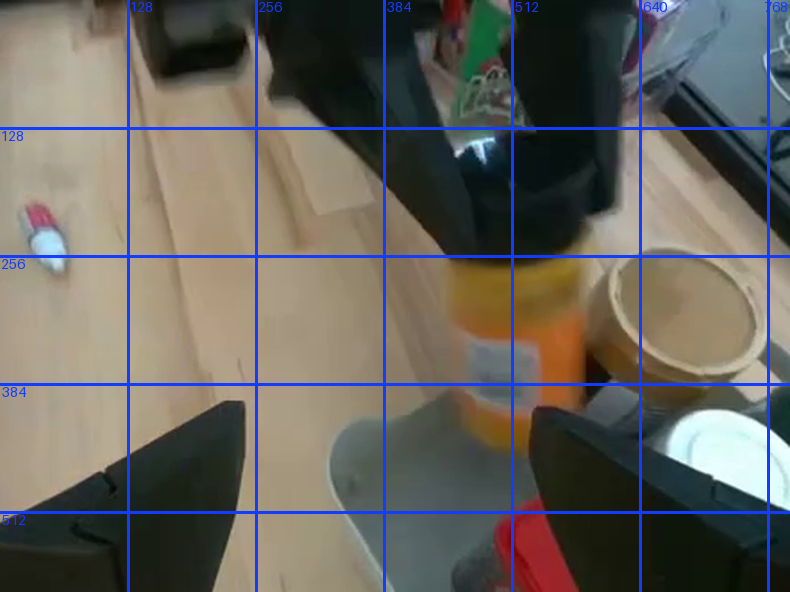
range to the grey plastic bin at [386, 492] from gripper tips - 18.7 centimetres
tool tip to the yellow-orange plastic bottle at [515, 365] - 8.3 centimetres
